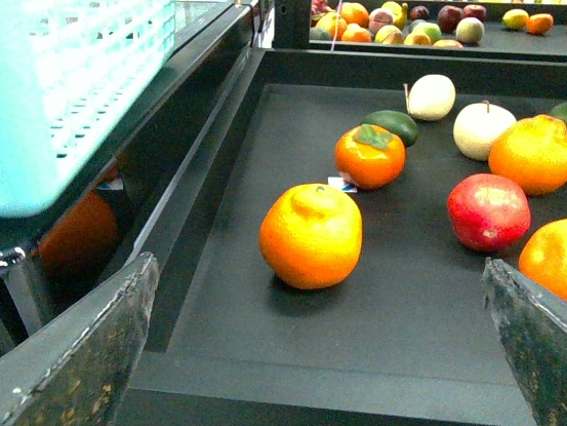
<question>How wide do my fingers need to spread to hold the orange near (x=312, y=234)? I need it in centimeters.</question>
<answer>9.9 centimeters</answer>
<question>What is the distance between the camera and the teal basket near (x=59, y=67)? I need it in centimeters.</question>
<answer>21.6 centimeters</answer>
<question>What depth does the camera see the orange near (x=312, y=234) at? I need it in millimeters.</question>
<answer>369 millimeters</answer>
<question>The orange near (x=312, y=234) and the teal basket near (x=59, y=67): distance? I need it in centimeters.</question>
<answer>23.6 centimeters</answer>
